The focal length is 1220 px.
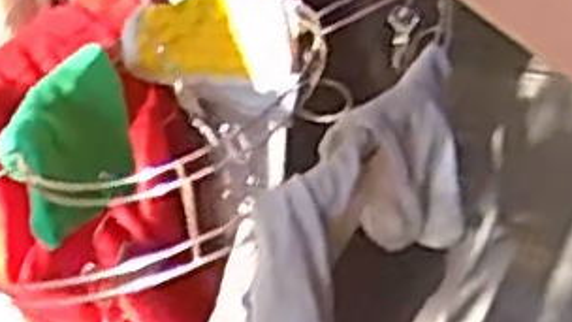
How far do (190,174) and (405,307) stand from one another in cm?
124.5

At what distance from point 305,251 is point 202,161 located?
0.089m

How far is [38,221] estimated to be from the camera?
0.773 m

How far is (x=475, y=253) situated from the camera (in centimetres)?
191.7

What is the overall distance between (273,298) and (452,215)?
127 mm

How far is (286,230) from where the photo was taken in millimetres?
595

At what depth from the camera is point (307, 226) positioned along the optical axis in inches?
23.71

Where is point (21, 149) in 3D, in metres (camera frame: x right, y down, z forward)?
(-0.164, -0.007, 0.752)

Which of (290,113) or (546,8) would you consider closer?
(546,8)

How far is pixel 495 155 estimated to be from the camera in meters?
2.245

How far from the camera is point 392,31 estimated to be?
817 mm

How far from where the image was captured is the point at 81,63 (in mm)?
805

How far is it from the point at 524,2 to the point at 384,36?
1.356 feet

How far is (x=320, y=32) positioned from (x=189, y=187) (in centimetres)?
15.2

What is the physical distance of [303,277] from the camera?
23.82 inches

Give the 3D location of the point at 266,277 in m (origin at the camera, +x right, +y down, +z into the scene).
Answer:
(-0.010, 0.057, 0.595)

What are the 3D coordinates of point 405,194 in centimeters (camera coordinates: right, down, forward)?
(6.2, 1.8, 64.9)

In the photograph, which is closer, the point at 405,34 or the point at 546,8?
the point at 546,8

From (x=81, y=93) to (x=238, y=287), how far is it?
235 millimetres

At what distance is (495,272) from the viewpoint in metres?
1.916
